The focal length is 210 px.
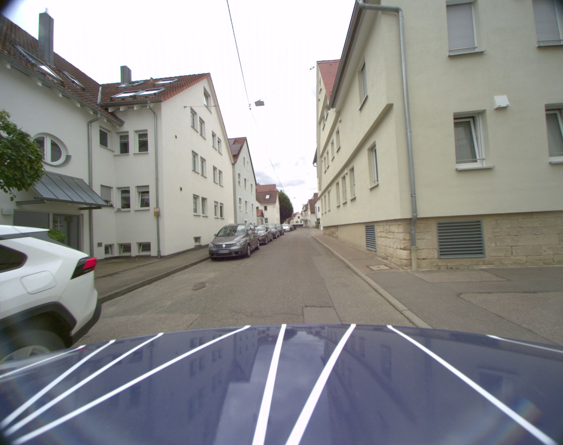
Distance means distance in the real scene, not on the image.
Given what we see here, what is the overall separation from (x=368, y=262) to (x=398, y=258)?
1655 millimetres

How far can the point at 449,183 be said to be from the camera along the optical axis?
4990mm

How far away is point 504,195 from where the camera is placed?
4.85 m

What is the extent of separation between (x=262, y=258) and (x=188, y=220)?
542cm

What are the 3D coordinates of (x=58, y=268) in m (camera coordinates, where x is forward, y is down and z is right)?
(2.24, 0.49, -2.38)

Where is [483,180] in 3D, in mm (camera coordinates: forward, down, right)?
(4915, -1016, 4924)

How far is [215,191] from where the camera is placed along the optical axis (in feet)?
51.9

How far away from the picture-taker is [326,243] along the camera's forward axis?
1400cm

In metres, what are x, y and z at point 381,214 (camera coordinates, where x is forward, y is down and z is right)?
(6.31, -0.25, 3.10)

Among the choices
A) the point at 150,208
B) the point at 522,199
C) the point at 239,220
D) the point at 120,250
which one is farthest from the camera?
the point at 239,220

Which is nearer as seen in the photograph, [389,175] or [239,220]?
[389,175]

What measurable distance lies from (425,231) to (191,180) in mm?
11958

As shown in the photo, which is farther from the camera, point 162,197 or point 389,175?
point 162,197

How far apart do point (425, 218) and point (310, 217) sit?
64.7 meters

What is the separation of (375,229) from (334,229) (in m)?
7.59

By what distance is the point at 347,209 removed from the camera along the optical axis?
1055cm

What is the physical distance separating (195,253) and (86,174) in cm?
583

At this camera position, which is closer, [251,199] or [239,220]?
[239,220]

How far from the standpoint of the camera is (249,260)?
9121 millimetres

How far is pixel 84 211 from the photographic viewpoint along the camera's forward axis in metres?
8.38

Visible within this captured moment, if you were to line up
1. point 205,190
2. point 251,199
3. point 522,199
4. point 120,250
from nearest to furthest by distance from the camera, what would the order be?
1. point 522,199
2. point 120,250
3. point 205,190
4. point 251,199

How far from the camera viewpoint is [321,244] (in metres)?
13.6

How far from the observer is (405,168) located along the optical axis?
5.08 meters
